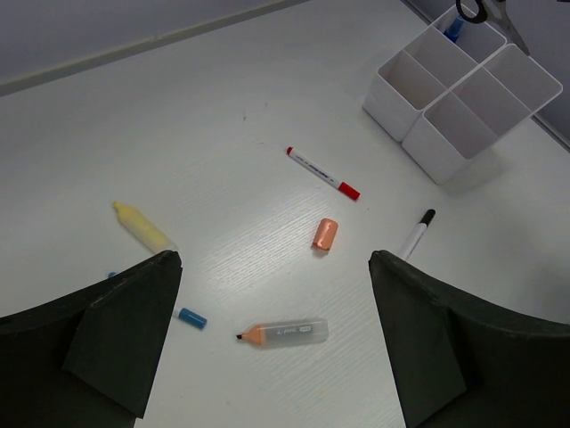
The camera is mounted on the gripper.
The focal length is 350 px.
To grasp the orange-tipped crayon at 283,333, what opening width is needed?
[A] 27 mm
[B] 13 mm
[A]
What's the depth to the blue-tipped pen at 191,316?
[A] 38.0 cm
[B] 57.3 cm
[A]
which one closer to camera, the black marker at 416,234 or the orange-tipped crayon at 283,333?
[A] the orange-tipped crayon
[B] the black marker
[A]
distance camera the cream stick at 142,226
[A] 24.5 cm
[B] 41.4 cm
[B]
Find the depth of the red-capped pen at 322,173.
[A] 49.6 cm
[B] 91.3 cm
[A]
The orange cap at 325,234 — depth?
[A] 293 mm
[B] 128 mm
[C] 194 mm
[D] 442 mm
[D]
